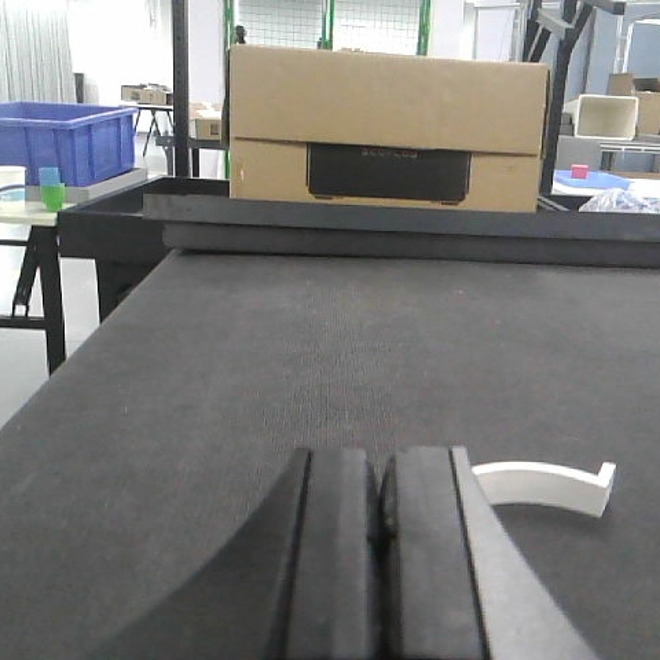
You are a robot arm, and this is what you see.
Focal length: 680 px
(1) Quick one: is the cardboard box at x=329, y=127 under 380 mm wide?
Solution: Yep
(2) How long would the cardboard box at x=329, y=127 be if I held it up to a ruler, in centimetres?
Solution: Roughly 45.4 cm
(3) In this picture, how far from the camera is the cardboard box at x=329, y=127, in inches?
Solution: Roughly 38.0 in
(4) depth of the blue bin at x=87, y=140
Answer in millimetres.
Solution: Roughly 1549 mm
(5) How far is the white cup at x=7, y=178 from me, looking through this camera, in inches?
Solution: Roughly 55.2 in
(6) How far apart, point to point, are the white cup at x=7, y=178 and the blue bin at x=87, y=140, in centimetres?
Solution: Roughly 21.1 cm
